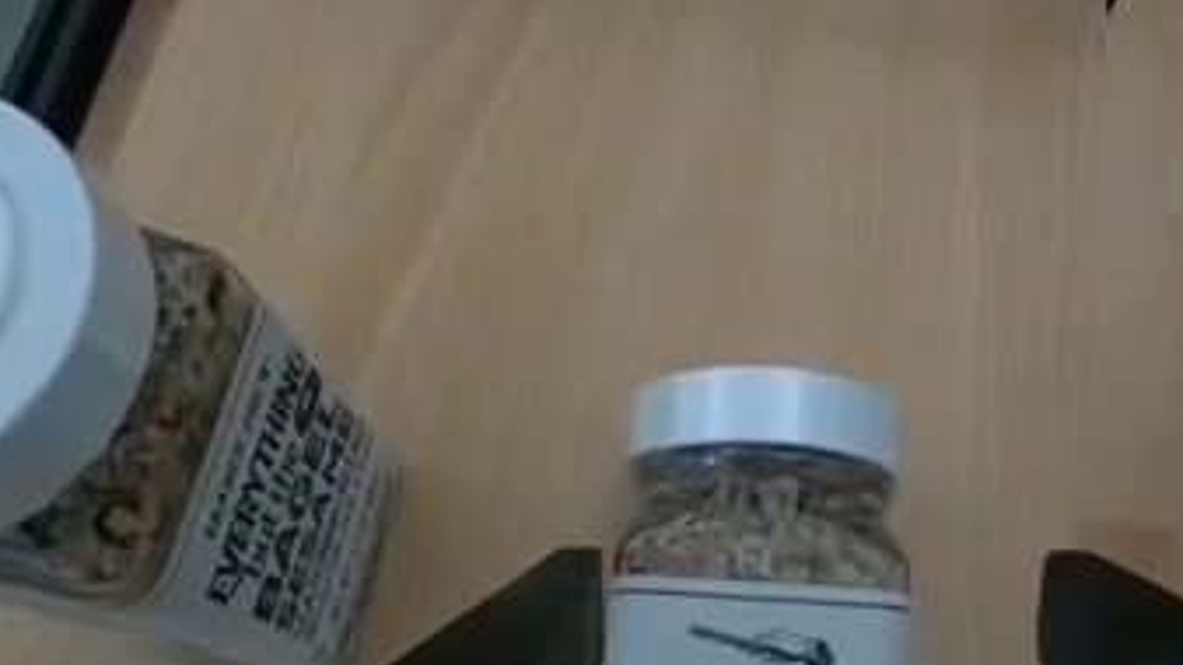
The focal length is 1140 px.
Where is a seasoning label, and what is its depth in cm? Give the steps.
Pixel: (274, 554)
Endpoints: (224, 653), (338, 394)
Size in the image = sqrt((338 - 224)^2 + (653 - 394)^2) = 283 px
Real size: about 3.6 cm
Distance = focal length * real size / size in the image = 1140 * 3.6 / 283 = 14.5 cm
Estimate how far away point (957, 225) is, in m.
0.21
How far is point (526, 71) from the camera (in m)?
0.23
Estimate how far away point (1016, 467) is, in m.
0.20
